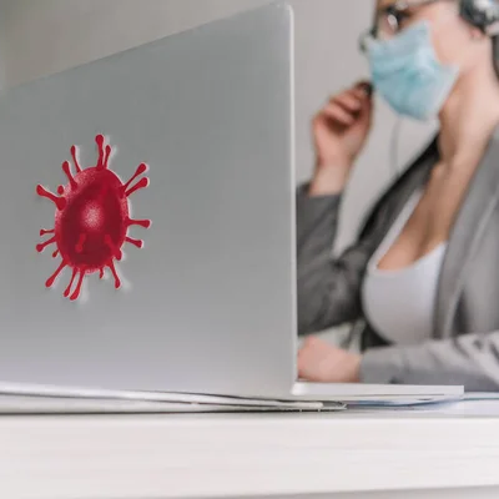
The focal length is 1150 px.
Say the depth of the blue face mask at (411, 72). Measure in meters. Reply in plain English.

Looking through the camera, the blue face mask at (411, 72) is about 1.47m away.

